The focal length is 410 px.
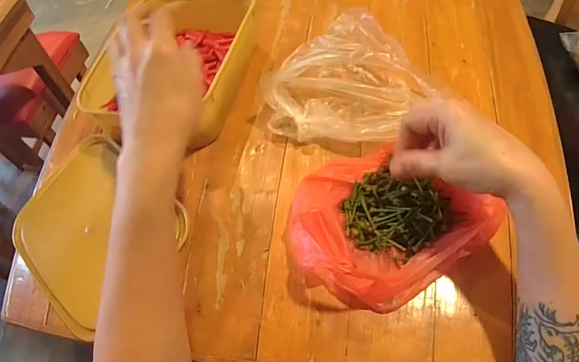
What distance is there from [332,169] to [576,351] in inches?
10.09

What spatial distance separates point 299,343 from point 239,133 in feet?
0.716

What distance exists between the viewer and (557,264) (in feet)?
0.773

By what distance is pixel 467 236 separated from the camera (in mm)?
330

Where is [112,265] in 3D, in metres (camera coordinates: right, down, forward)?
(-0.131, 0.057, 0.277)

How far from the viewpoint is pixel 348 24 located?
1.353 ft

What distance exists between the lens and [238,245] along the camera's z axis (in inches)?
14.34

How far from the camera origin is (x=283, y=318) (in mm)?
330

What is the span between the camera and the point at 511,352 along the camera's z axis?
29.2 cm

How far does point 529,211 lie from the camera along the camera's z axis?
0.248 metres

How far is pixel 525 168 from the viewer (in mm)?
244

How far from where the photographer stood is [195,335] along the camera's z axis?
32.7 centimetres

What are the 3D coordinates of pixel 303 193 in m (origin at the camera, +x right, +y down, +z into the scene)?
(0.012, 0.011, 0.357)

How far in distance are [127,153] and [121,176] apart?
17 millimetres

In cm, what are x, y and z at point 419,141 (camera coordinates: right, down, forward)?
(10.0, -3.3, 30.9)

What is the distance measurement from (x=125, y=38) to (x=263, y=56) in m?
0.214
